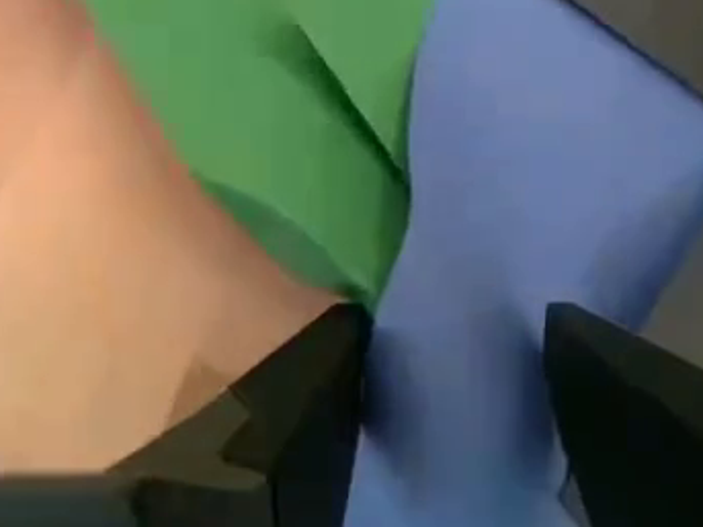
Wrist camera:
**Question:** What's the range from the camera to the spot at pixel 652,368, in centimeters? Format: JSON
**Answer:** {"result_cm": 7.9}

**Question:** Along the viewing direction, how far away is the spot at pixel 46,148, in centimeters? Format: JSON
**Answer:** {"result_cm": 12.4}

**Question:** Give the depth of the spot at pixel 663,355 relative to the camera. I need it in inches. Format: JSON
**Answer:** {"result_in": 3.3}

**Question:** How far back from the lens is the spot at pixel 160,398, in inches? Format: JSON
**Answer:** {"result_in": 4.8}

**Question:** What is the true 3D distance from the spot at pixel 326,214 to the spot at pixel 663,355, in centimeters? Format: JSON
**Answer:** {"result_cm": 6.7}

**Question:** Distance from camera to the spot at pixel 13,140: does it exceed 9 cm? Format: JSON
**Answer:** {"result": true}

